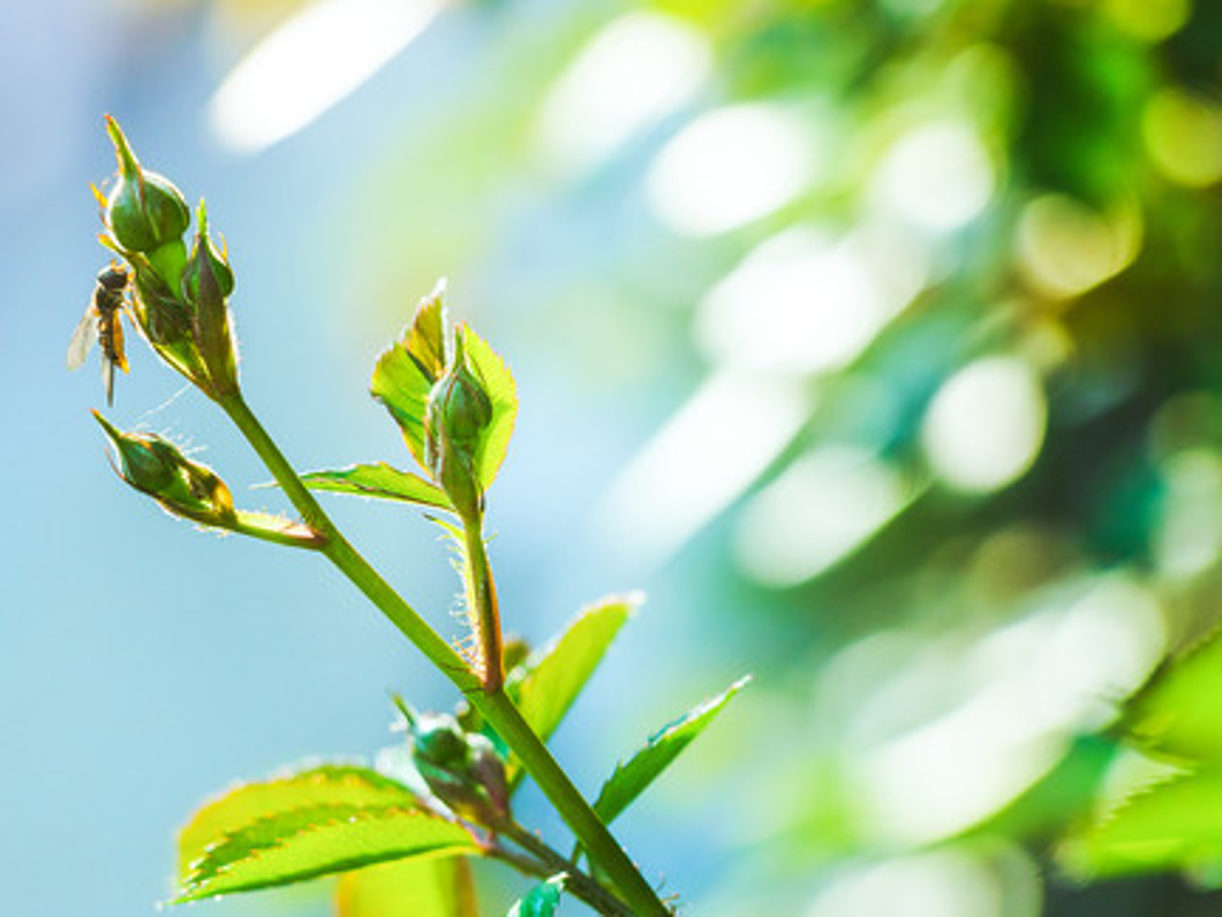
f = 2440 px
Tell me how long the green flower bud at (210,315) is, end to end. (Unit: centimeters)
Roughly 1.2 centimetres.

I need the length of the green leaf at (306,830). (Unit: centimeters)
Roughly 2.0 centimetres.

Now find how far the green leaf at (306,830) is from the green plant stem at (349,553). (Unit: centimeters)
Roughly 2.8 centimetres.

